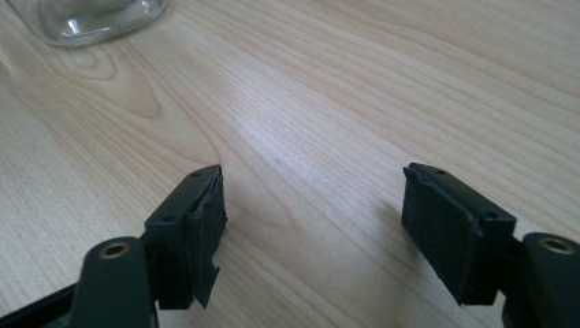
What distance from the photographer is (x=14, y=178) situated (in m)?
0.120

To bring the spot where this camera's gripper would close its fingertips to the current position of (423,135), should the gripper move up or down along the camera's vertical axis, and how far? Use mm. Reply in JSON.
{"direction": "up", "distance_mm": 19}

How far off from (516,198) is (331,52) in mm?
107

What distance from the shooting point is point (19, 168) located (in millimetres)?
122

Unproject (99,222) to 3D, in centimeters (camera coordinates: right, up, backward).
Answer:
(-7.1, -2.2, -11.1)

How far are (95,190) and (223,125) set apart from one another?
2.27 inches

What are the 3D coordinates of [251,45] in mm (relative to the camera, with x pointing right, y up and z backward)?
(-21, 64, -160)

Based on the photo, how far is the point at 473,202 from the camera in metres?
0.066

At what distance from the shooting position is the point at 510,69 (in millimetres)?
151

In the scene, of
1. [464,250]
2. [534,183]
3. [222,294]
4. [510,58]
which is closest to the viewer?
[464,250]

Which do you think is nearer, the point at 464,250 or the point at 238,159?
the point at 464,250

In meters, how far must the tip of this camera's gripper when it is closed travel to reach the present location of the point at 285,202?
0.014

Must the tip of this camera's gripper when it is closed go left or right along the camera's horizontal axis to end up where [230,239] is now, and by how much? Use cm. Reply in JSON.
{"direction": "left", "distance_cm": 3.0}

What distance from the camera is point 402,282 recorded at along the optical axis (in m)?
0.100

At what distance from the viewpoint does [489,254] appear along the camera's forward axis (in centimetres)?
6.2

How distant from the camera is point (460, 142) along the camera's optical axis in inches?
5.07

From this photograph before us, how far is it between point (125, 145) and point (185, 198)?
0.243 feet

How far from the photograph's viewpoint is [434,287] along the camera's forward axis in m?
0.099

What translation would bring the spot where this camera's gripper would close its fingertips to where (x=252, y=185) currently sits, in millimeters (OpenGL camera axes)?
(-24, -2, -6)

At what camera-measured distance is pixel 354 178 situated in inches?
4.71

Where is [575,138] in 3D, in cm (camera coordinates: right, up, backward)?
(12.6, 1.1, -13.0)

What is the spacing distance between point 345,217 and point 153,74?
0.117 metres

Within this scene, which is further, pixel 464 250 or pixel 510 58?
pixel 510 58

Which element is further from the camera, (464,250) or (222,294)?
(222,294)

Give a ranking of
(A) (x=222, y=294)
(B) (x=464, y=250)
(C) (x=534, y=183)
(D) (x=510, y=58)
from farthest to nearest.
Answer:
(D) (x=510, y=58) > (C) (x=534, y=183) > (A) (x=222, y=294) > (B) (x=464, y=250)

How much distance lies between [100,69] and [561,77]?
233 millimetres

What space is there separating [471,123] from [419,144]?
0.029 m
